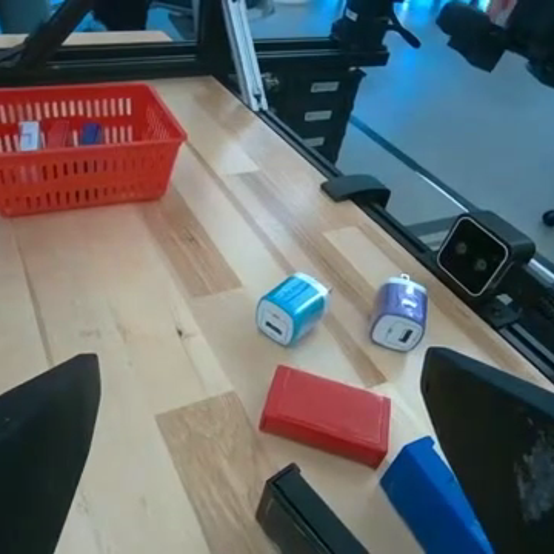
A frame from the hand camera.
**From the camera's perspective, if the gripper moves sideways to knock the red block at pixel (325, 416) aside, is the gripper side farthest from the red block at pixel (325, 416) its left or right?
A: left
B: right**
A

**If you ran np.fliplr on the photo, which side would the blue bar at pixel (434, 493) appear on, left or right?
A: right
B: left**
B

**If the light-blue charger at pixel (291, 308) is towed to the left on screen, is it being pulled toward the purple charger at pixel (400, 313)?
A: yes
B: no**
B

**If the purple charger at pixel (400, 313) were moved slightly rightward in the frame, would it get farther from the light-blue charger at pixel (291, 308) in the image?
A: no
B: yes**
B

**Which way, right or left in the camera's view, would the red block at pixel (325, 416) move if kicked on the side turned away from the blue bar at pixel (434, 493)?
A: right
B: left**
A

